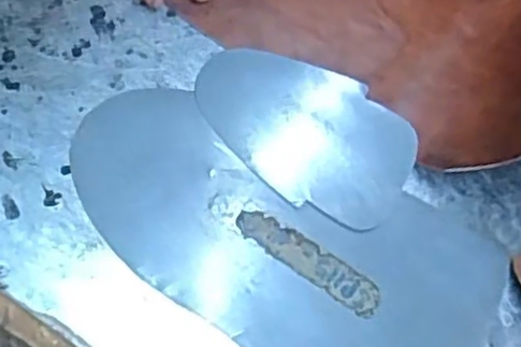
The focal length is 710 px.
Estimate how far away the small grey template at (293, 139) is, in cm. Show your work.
Edges: (196, 77), (407, 182)
Real size ≈ 17.3 cm
Size in pixels = √((407 − 196)² + (182 − 77)²) = 236 px
Distance from the camera = focal length × real size ÷ size in pixels = 710 × 17.3 ÷ 236 = 52.0 cm
